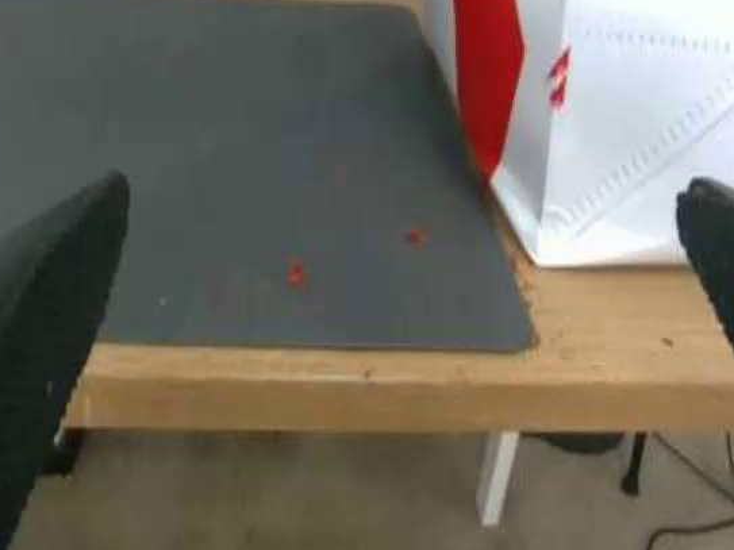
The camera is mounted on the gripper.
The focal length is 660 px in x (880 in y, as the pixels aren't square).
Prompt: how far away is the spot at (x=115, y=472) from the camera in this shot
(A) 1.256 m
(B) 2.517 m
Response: (A)

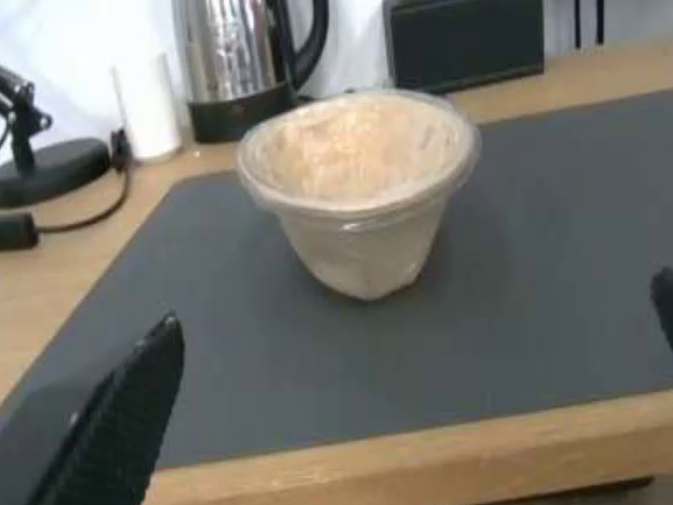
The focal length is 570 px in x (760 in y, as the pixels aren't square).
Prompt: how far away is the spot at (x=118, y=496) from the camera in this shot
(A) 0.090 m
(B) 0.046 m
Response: (A)

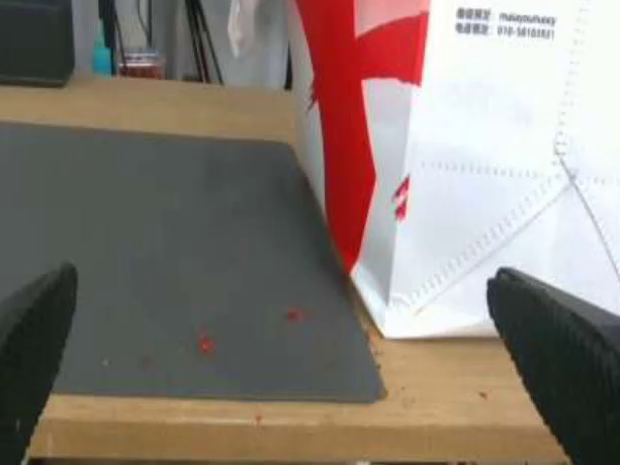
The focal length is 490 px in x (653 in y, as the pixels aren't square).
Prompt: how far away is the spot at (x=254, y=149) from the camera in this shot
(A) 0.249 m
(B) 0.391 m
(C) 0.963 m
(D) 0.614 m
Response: (D)

